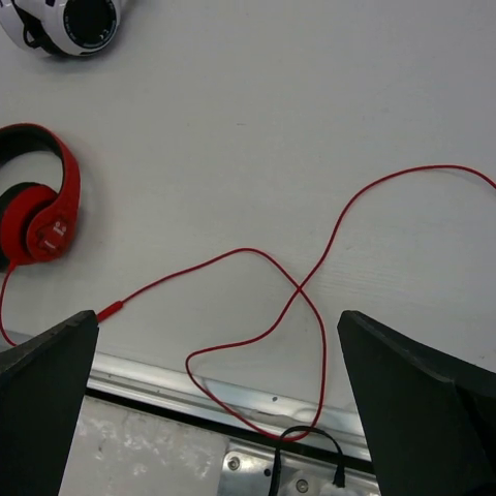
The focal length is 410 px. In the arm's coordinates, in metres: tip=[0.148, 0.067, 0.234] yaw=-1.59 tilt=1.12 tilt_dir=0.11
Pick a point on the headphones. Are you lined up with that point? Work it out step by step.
Headphones: at (29, 224)
Going straight down, the gripper lands at: (287, 341)
Error right in the image ≈ -0.239 m
Error up in the image ≈ 0.112 m
Image right, in the arm's axes = (cos(yaw), sin(yaw)) = (cos(-1.59), sin(-1.59)) = (-0.019, -1.000)
Image up, in the arm's axes = (-sin(yaw), cos(yaw)) = (1.000, -0.019)
Move = error right × image right + error up × image up = -0.239 × (-0.019, -1.000) + 0.112 × (1.000, -0.019) = (0.117, 0.237) m
Target = tip + move = (0.148, 0.067) + (0.117, 0.237) = (0.265, 0.304) m
Length of the move = √(0.117² + 0.237²) = 0.264 m
Lined up (within 0.02 m)? 0.264 ≥ 0.02, so no
